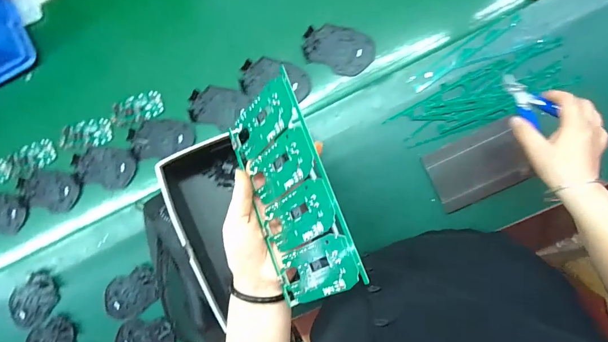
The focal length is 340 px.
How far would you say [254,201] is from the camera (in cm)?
34.5

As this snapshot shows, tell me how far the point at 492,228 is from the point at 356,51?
1.167 ft

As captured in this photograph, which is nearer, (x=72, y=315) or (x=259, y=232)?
(x=259, y=232)

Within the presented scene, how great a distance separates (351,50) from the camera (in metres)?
0.56

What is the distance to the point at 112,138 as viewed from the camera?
0.65 metres

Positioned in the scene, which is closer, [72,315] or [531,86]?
[531,86]

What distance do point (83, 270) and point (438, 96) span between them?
689 millimetres

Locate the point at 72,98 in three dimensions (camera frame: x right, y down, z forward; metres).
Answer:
(-0.425, -0.132, 0.682)

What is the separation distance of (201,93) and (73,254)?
38.3 centimetres

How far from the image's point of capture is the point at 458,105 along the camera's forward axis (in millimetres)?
514

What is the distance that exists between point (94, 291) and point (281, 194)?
20.44 inches

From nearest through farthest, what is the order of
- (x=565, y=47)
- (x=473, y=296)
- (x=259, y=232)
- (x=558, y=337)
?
1. (x=558, y=337)
2. (x=473, y=296)
3. (x=259, y=232)
4. (x=565, y=47)

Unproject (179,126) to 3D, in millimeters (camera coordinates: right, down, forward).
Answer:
(-213, -77, 620)

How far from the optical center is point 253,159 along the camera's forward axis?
1.129ft

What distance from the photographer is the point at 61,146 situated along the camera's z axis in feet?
2.18

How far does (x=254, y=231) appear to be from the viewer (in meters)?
0.33

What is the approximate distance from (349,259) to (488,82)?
40.8 cm

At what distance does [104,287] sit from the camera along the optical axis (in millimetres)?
638

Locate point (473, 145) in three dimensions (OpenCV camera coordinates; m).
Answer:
(0.267, -0.040, 0.512)

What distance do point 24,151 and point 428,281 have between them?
74.0cm

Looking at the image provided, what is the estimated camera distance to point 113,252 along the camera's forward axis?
2.058 ft

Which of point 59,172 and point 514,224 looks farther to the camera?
point 59,172

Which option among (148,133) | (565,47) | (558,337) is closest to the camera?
(558,337)
